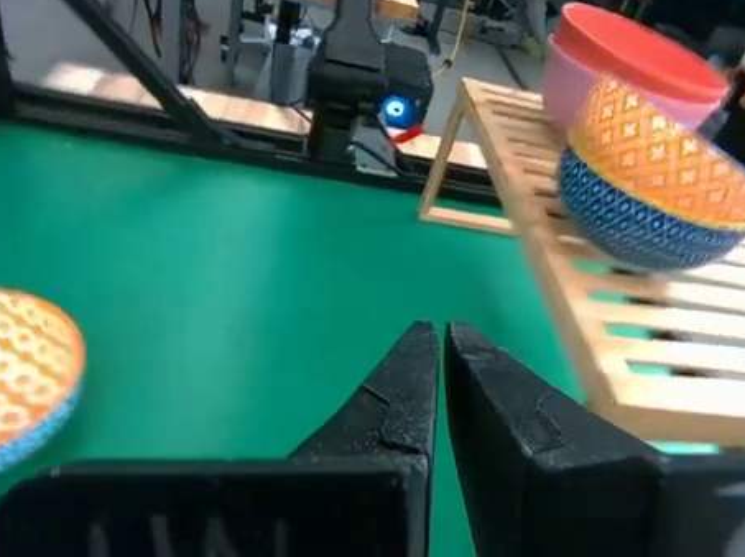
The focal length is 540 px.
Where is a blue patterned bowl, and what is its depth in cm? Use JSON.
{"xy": [650, 220], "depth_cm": 28.0}
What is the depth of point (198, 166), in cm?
60.4
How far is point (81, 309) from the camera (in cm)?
41.2
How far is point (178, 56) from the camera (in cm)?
159.0
